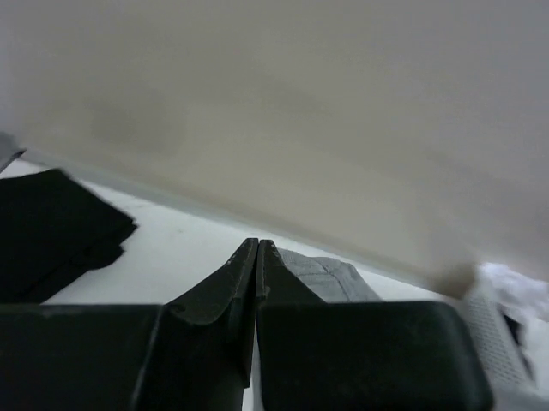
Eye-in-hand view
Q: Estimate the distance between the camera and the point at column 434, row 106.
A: 17.9 inches
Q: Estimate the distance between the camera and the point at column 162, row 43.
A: 17.0 inches
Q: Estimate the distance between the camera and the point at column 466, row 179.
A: 21.3 inches
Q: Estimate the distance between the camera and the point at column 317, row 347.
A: 1.2 inches
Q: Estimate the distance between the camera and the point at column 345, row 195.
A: 23.4 inches
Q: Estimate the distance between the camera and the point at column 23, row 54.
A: 18.3 inches
